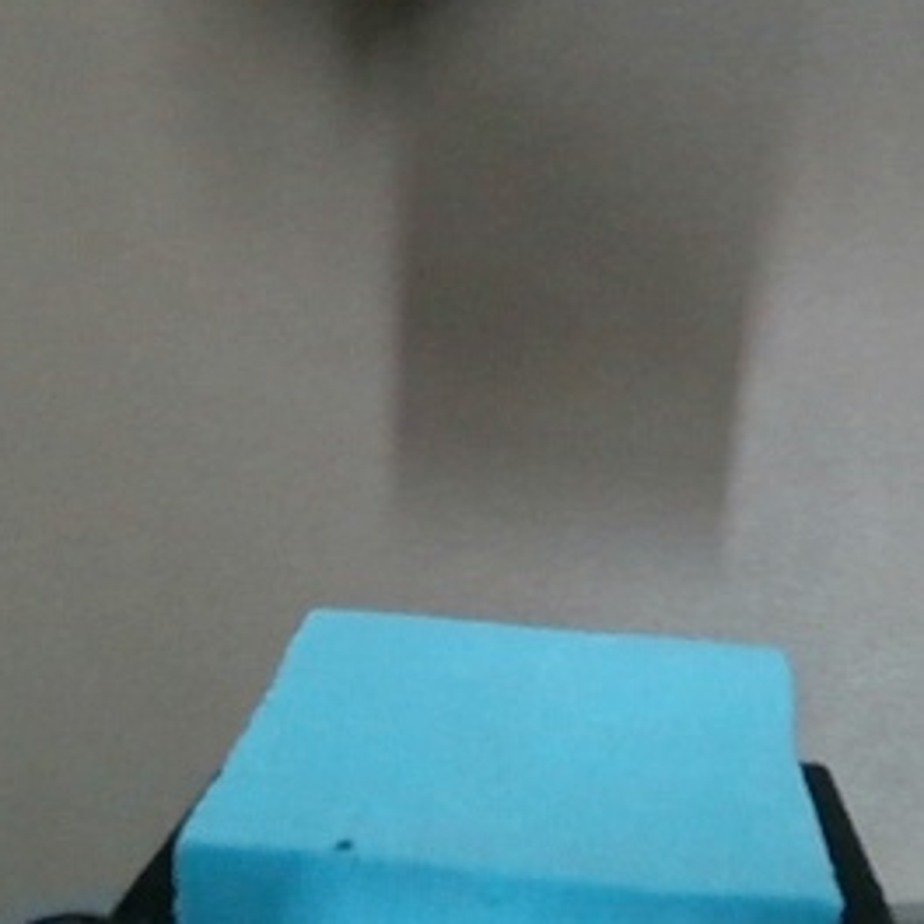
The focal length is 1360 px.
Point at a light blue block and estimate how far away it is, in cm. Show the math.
Position in the image: (512, 904)
Edge pixels: (180, 897), (838, 897)
Span in pixels = 838 - 180 = 658 px
Real span ≈ 5.8 cm
Depth = focal length · real span / span in pixels = 1360 · 5.8 / 658 = 12.0 cm
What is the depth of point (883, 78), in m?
0.235
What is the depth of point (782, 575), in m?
0.257
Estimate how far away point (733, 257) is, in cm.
24.5
